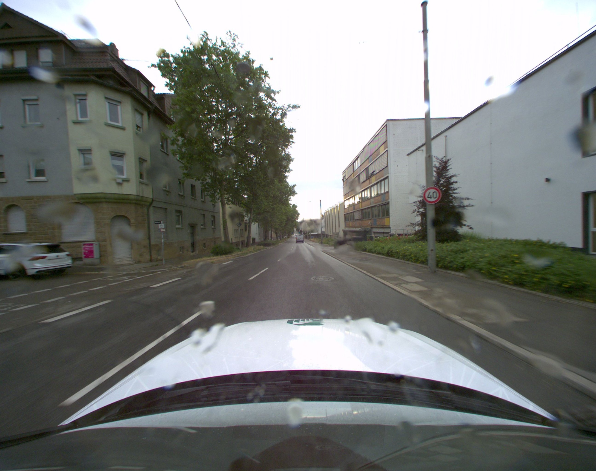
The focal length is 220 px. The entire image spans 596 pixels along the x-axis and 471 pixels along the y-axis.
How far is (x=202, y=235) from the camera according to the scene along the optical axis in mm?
25669

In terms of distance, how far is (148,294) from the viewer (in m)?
6.49

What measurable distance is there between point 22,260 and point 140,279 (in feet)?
18.2

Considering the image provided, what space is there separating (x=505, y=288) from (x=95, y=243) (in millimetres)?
19397

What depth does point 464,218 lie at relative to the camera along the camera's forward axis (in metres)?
16.3

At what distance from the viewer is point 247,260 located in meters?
15.1

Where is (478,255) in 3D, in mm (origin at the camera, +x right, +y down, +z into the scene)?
(5468, 650, 6926)

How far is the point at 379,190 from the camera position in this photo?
1257 inches

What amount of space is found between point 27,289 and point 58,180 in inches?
352

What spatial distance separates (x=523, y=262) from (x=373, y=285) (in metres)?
3.59

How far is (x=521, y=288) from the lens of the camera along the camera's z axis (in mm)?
5255

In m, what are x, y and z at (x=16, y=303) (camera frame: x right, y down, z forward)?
(-8.13, 1.93, 6.34)

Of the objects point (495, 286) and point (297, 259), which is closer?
point (495, 286)

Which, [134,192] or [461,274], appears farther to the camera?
[134,192]

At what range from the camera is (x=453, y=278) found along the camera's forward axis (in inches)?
268

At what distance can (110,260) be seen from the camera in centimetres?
1407

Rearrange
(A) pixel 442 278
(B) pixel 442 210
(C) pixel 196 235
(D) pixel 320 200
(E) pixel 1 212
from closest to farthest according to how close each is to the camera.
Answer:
(A) pixel 442 278
(B) pixel 442 210
(E) pixel 1 212
(C) pixel 196 235
(D) pixel 320 200

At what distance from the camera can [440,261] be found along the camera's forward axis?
839 centimetres

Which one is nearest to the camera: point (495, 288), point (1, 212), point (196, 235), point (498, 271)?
point (495, 288)

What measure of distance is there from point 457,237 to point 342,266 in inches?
289

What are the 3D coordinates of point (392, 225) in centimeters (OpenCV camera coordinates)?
(1146, -114, 2836)

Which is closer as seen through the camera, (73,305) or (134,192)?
(73,305)

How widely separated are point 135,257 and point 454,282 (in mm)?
17772
